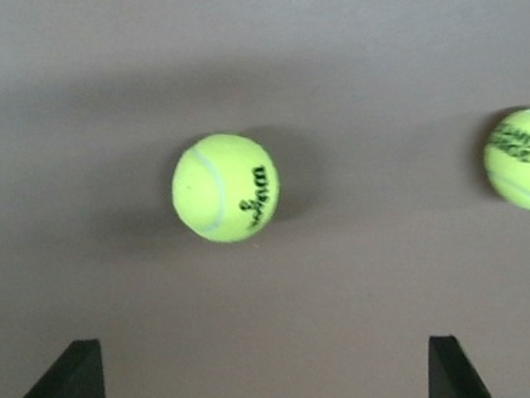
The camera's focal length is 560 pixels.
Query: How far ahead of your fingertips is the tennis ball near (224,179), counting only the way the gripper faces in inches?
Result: approx. 6.5 in
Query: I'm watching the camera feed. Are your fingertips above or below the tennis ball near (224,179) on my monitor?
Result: below
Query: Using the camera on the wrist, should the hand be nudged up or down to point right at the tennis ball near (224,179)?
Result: up
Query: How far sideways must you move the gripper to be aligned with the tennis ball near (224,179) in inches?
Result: 1.3 in to the left
